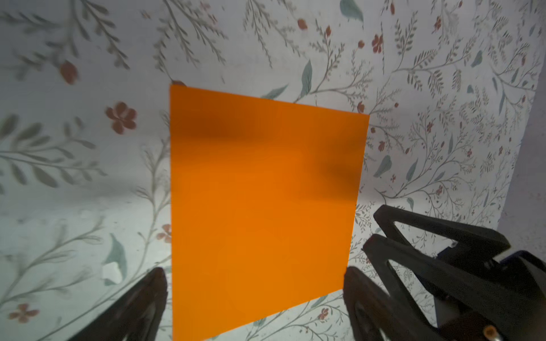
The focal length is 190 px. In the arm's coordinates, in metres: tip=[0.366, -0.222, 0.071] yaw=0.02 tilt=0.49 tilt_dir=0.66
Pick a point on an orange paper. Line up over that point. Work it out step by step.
Orange paper: at (266, 159)
Spot straight below the gripper: (221, 220)
Offset right in the image ≈ 0.040 m
Offset up in the image ≈ 0.045 m
Image right, in the arm's axes = (cos(yaw), sin(yaw)) = (cos(0.02), sin(0.02)) = (1.000, 0.020)
Image up, in the arm's axes = (-sin(yaw), cos(yaw)) = (-0.020, 1.000)
Move = offset right · image right + offset up · image up = 0.040 · (1.000, 0.020) + 0.045 · (-0.020, 1.000) = (0.039, 0.046) m
New position = tip + move = (0.366, -0.222) + (0.039, 0.046) = (0.405, -0.176) m
Distance to move = √(0.039² + 0.046²) = 0.060 m
Lined up to begin with (within 0.02 m)? 0.060 ≥ 0.02, so no
